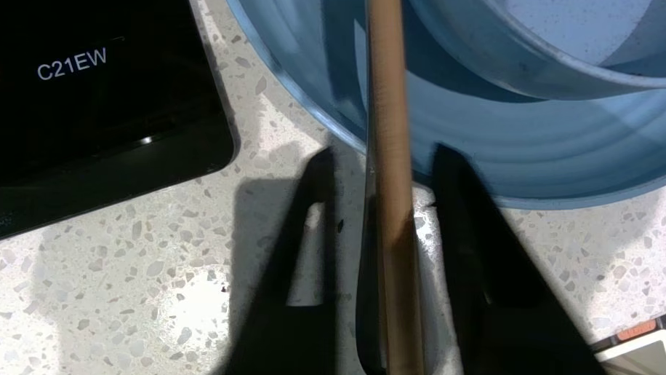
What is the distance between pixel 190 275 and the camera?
153 millimetres

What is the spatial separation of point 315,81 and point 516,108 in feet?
0.227

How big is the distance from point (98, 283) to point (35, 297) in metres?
0.020

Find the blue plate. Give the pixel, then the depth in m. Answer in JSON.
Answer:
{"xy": [528, 158], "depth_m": 0.153}

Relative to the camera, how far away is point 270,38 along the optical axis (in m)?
0.130

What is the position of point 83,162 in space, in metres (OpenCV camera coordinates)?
(-0.076, -0.008, 0.144)

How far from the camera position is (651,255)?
165 mm

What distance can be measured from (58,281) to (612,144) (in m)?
0.185

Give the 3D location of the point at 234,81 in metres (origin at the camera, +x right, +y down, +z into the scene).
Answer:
(-0.032, -0.035, 0.154)

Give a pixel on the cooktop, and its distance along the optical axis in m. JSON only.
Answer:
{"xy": [21, 64], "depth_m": 0.143}

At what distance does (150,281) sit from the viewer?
0.152 m

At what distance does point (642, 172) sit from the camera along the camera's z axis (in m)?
0.144

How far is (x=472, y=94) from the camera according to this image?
6.14 inches

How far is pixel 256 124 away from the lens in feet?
0.508

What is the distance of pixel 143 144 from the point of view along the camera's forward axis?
14.6cm

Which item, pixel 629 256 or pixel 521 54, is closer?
pixel 521 54

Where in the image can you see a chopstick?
(389, 137)

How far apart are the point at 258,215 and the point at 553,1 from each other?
0.406 ft

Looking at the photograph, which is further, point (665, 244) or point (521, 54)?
point (665, 244)
